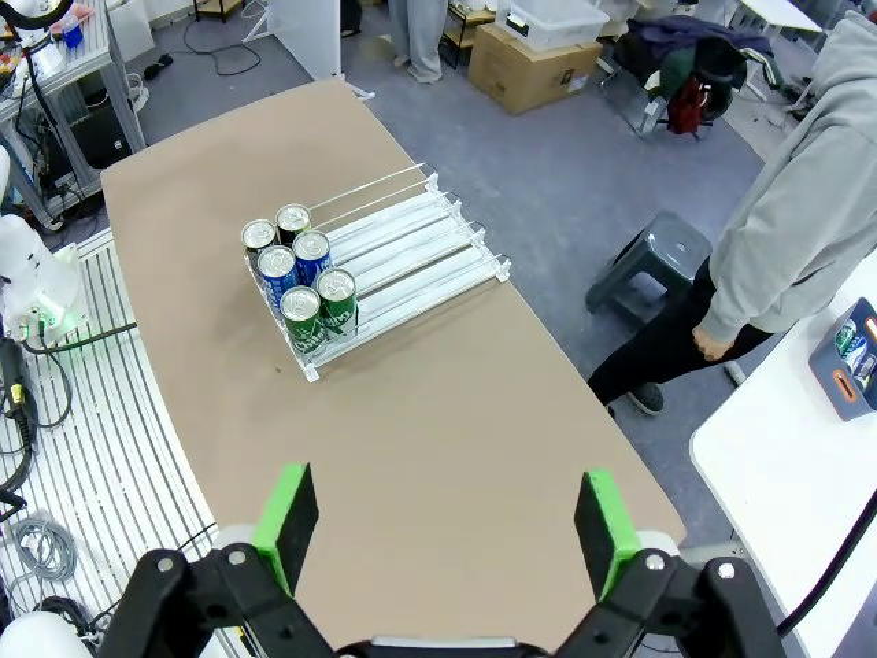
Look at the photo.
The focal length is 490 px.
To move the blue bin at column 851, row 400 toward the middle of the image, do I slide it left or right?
Left.
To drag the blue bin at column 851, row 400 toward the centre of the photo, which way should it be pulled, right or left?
Left.
